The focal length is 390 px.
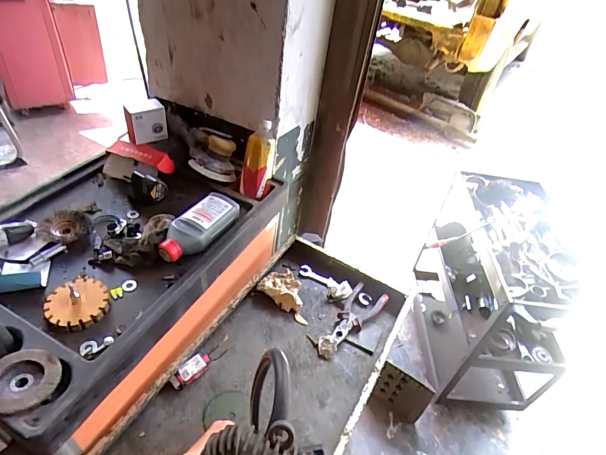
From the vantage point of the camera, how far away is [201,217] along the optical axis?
0.71 m

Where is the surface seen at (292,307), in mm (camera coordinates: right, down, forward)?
(-23, 175, 849)

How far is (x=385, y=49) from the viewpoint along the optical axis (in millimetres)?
2029

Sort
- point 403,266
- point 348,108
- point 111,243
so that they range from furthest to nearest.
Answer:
point 403,266
point 348,108
point 111,243

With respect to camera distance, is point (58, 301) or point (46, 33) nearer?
point (58, 301)

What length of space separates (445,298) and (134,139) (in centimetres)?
124.3

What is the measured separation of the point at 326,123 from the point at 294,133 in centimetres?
7.4

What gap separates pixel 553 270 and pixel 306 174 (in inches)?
28.01

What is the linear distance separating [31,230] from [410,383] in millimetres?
1094

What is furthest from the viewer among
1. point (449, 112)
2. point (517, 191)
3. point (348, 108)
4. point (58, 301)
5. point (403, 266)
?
point (449, 112)

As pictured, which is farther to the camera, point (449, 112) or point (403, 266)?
point (449, 112)

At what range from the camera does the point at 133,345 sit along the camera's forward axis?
22.68 inches

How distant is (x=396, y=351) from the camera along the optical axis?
4.199 feet

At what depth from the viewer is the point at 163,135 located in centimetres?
83.4

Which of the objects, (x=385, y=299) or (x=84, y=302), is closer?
(x=84, y=302)

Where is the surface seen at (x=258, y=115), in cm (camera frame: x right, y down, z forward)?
(-9.4, -23.5, 81.9)

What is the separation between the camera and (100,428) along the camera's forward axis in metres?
0.61

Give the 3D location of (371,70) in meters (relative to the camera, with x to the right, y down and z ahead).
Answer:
(0.374, -0.858, 2.138)

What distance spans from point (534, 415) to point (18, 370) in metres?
1.51

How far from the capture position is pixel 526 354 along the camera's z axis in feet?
3.78

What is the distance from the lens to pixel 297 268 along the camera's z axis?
926 mm

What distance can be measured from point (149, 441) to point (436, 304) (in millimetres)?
1194

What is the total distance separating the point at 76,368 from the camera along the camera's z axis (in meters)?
0.55
